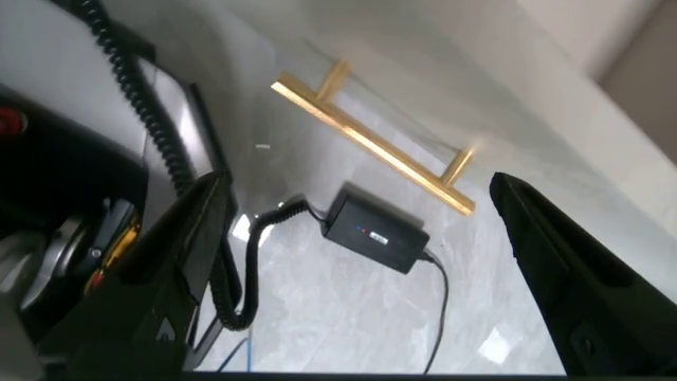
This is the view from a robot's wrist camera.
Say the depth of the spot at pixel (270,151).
67.3 centimeters.
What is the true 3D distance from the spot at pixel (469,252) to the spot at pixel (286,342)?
51.7 centimeters.
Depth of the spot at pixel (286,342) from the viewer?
88.8 centimeters.
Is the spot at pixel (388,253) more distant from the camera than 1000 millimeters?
No.
